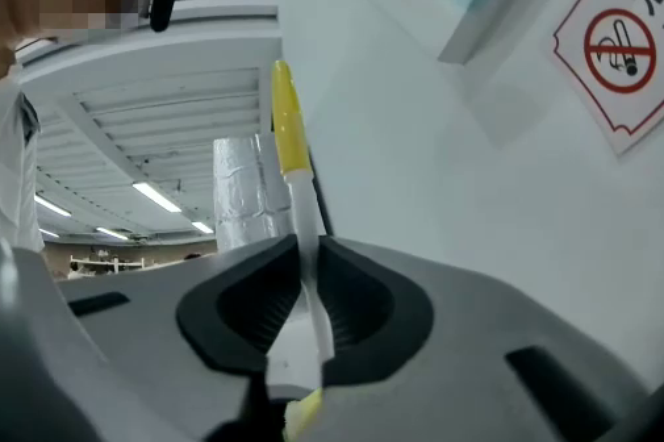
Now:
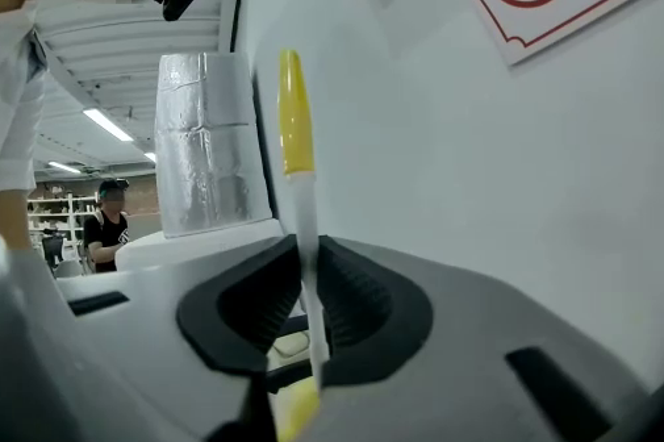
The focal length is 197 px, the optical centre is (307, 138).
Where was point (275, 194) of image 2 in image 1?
hidden
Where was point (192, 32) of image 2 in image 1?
[233, 108]
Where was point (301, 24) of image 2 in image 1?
[363, 104]
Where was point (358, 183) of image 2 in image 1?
hidden
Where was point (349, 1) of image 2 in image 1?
[424, 84]
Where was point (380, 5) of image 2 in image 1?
[468, 90]
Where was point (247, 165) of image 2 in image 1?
hidden
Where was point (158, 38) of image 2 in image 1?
[201, 116]
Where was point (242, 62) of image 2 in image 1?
hidden
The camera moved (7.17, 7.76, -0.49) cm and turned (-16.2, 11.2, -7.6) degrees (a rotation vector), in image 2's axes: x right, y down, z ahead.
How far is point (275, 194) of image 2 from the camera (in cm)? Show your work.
In image 1: hidden, so can't triangulate
Depth by eye: about 65.9 cm
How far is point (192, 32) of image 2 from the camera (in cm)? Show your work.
In image 1: (233, 108)
Lens distortion: too large to triangulate
Depth by eye: about 161.0 cm
